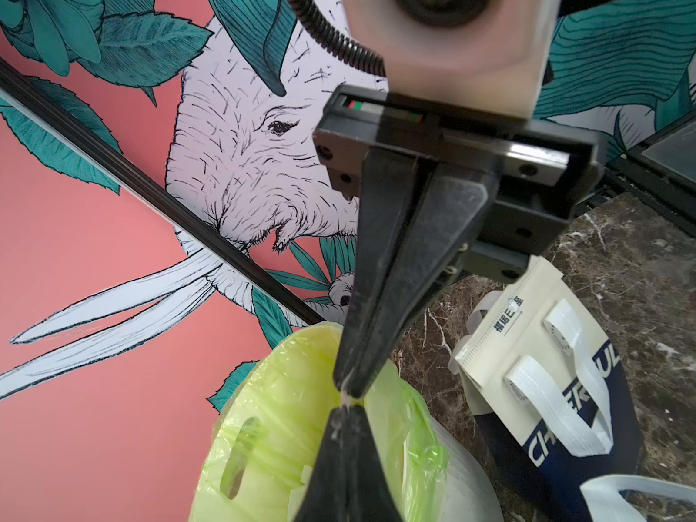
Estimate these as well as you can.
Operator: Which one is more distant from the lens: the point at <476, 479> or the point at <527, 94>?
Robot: point at <476, 479>
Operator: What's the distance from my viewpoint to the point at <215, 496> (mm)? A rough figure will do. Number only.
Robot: 351
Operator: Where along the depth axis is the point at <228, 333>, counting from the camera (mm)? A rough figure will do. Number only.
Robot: 656
